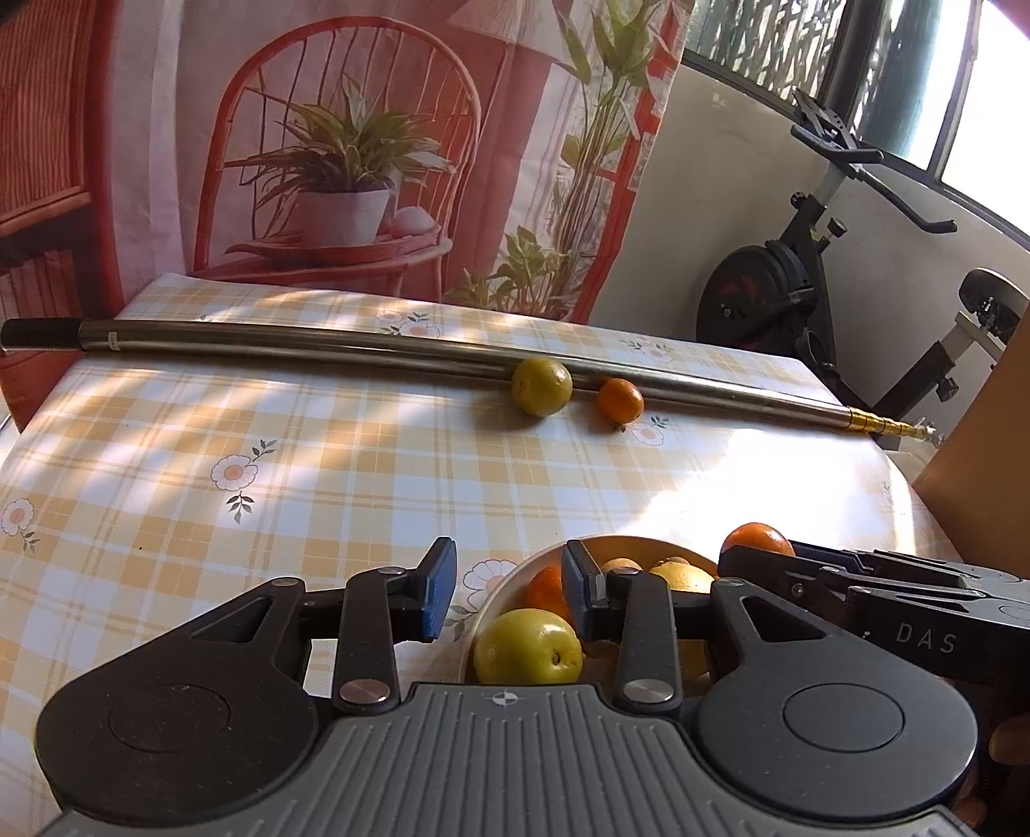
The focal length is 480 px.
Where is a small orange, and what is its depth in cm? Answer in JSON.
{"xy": [620, 401], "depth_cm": 39.0}
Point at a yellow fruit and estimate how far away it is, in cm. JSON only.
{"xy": [528, 648], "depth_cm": 18.5}
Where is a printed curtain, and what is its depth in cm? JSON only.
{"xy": [361, 142], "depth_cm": 53.9}
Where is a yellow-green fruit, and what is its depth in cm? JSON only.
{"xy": [543, 387], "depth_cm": 36.2}
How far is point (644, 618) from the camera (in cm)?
8.2
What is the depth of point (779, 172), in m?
1.262
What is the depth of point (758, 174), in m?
1.280
